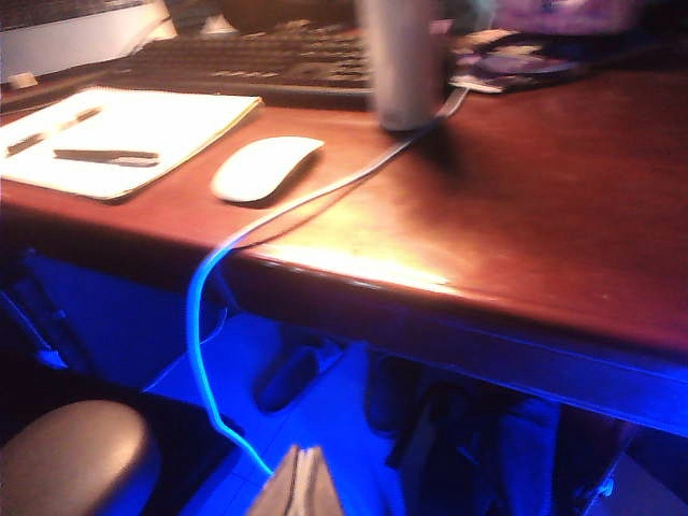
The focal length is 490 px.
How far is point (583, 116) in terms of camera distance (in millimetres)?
455

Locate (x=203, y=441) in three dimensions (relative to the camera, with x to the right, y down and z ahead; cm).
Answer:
(-12.4, 15.1, 40.8)

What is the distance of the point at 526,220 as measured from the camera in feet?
1.087

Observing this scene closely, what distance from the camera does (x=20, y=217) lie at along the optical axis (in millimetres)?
439

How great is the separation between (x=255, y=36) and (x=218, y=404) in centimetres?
82.4

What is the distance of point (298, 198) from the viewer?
0.391 m

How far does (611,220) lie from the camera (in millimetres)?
321

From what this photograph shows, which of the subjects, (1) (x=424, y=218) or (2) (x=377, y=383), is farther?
(2) (x=377, y=383)

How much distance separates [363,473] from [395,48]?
0.822m

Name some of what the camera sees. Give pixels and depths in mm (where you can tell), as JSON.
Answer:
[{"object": "cable", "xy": [320, 195]}, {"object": "keyboard", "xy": [248, 59], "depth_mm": 641}, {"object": "white mouse", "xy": [263, 166], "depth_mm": 424}, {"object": "notepad", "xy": [119, 133], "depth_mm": 528}]

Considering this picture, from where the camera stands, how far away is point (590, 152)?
39.7 centimetres

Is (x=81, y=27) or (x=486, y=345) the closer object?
(x=486, y=345)

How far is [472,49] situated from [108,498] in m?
0.580

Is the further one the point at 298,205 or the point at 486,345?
the point at 298,205

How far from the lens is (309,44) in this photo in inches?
24.85

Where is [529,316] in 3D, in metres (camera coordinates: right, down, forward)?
(0.095, 0.031, 0.264)

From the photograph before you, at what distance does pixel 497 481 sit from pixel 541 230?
437 mm

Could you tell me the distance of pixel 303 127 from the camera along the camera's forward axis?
1.684 ft
